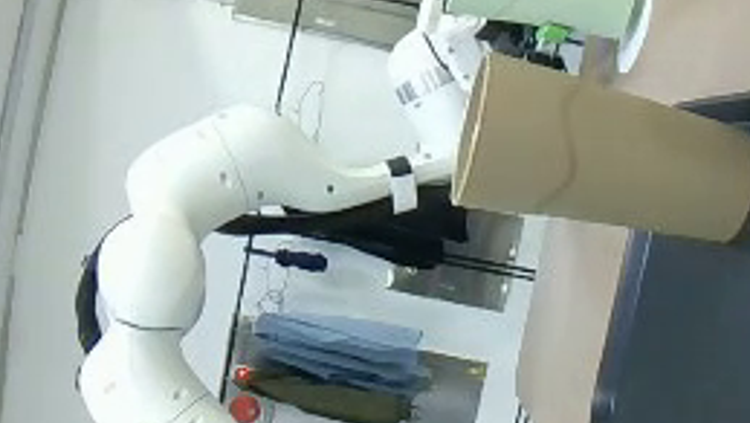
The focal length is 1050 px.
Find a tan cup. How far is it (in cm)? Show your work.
Location: (554, 143)
Edges: (593, 223), (625, 93)
Size in the image = sqrt((625 - 593)**2 + (223 - 93)**2) = 134 px
Actual size ~ 7.1 cm
Distance = focal length * actual size / size in the image = 1050 * 7.1 / 134 = 55.6 cm
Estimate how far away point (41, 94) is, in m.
4.085
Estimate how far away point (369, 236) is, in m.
4.022
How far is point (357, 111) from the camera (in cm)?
428.3
